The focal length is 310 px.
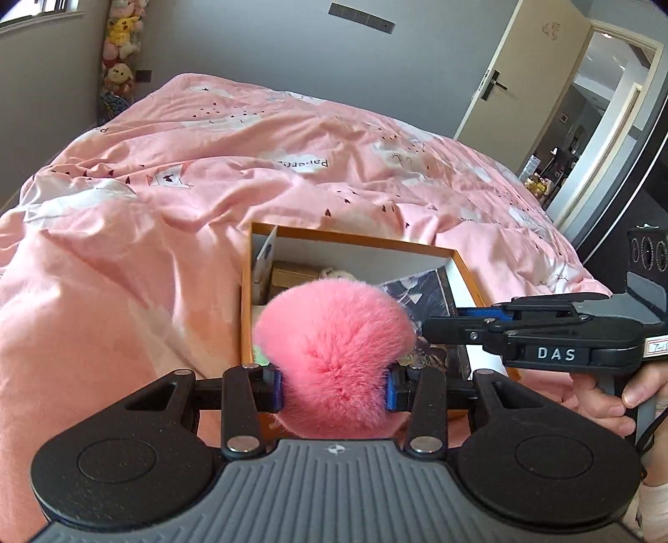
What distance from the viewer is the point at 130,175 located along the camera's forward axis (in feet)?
1.513

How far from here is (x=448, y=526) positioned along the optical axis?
0.124ft

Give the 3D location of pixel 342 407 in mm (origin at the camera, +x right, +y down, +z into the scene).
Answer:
(3, 45, 103)

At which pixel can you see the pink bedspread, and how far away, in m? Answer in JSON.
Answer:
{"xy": [303, 163], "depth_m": 0.691}

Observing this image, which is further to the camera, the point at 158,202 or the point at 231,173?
the point at 231,173

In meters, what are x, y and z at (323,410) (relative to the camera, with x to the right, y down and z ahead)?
(-0.004, 0.047, 0.104)

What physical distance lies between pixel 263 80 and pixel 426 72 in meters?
1.104

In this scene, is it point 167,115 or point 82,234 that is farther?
point 167,115

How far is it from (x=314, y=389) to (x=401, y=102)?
224.2 centimetres

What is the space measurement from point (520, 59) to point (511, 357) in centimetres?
247.3

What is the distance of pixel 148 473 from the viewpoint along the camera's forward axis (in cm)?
4.5

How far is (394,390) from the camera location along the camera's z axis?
100mm

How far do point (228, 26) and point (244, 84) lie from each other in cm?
87.4

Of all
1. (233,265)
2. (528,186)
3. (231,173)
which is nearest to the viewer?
(233,265)

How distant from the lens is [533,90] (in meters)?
1.708

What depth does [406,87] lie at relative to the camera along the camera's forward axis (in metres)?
1.817

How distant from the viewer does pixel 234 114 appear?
0.798 meters

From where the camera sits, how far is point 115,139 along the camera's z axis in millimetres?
508
